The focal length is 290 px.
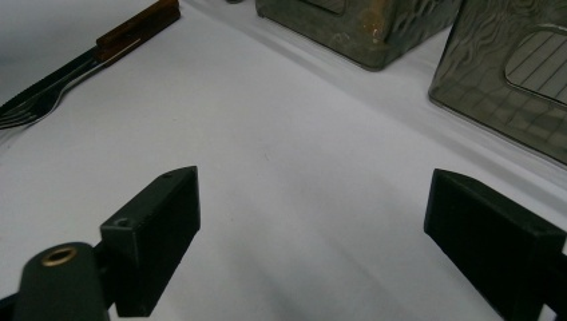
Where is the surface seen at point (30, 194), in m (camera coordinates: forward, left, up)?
(0.162, 0.143, -0.019)

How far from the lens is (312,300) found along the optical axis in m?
0.12

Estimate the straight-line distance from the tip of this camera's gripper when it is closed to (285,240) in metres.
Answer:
0.04

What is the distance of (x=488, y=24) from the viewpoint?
0.14 m

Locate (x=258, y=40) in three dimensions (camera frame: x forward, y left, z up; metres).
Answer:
(0.255, 0.021, 0.107)

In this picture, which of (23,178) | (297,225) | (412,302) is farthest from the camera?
(23,178)

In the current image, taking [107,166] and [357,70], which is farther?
[357,70]

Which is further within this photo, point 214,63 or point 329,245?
point 214,63

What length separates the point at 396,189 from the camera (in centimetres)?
15.2

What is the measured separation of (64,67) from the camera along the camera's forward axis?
0.24 meters

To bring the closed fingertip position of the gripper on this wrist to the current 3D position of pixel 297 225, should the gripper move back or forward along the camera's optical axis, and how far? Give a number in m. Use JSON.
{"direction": "forward", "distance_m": 0.029}

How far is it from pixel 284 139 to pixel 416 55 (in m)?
0.14

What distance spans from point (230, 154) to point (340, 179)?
0.216 ft

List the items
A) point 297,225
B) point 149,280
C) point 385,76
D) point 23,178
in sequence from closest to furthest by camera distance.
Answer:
point 149,280
point 297,225
point 23,178
point 385,76

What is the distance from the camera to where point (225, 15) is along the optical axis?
0.959ft

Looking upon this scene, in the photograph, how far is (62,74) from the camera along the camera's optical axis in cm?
23.1

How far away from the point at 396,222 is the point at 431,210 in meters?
0.04

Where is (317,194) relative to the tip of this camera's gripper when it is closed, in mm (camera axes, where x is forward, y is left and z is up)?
(40, -9, -9)

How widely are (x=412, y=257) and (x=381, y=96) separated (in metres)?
0.11

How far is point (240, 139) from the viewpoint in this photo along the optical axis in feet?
0.59

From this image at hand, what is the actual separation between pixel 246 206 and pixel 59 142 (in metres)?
0.14

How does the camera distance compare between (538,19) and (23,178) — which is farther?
(23,178)

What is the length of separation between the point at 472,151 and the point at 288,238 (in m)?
0.12

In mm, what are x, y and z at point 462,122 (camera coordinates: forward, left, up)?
(179, -112, 25)

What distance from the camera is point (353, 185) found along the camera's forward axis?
155mm

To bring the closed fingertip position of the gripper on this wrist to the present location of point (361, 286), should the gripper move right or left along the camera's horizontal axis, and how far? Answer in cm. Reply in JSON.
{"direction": "right", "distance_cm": 2.4}

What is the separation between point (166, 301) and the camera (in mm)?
122
